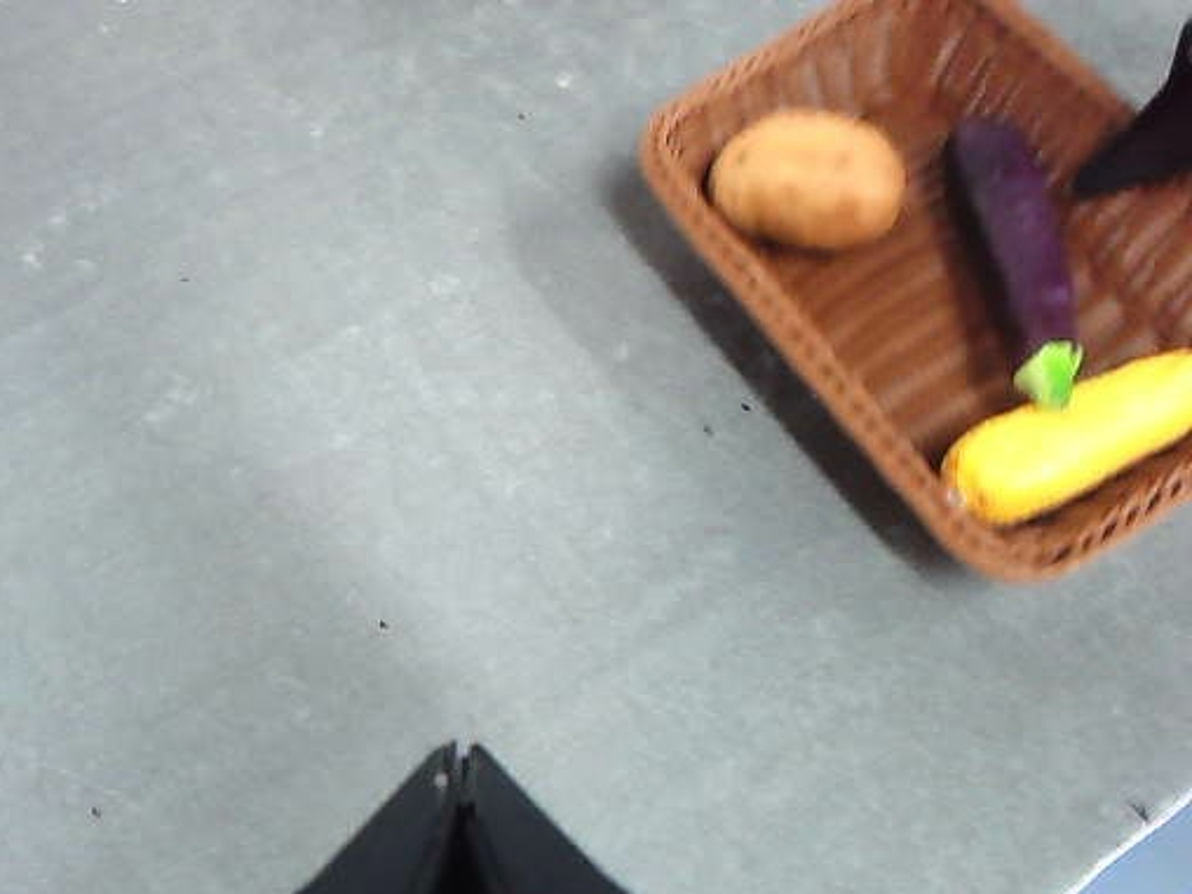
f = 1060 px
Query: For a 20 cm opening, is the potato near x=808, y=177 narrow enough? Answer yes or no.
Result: Yes.
